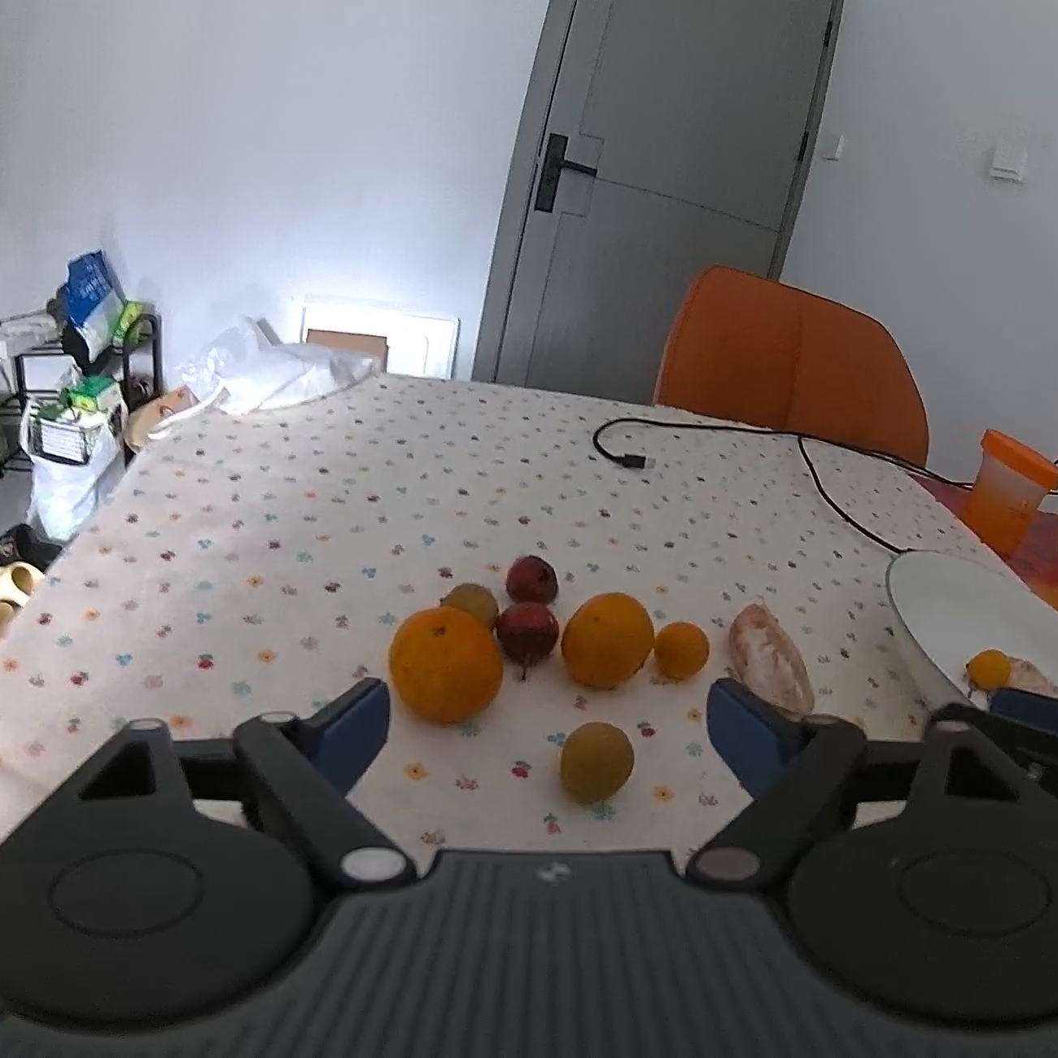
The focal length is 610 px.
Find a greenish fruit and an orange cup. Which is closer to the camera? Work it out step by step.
Greenish fruit: pixel (596, 763), depth: about 19.3 cm
Orange cup: pixel (1012, 489), depth: about 47.7 cm
Compare the depths: 19.3 < 47.7
Closer: greenish fruit
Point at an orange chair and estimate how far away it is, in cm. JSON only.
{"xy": [788, 359], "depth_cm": 82.4}
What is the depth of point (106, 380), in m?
1.242
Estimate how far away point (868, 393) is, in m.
0.831
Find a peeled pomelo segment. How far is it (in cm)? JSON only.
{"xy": [771, 657], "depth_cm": 25.7}
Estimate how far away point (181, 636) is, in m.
0.215
